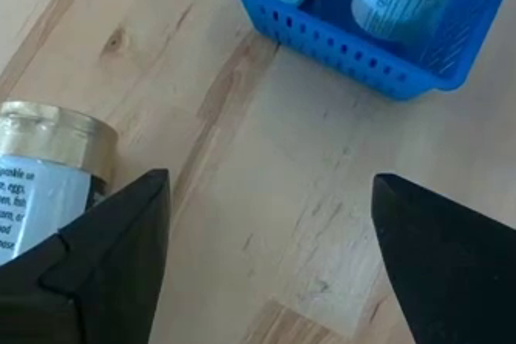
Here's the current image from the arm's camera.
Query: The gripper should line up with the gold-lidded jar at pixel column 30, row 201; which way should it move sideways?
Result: left
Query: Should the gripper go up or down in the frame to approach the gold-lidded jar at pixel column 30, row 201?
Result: down
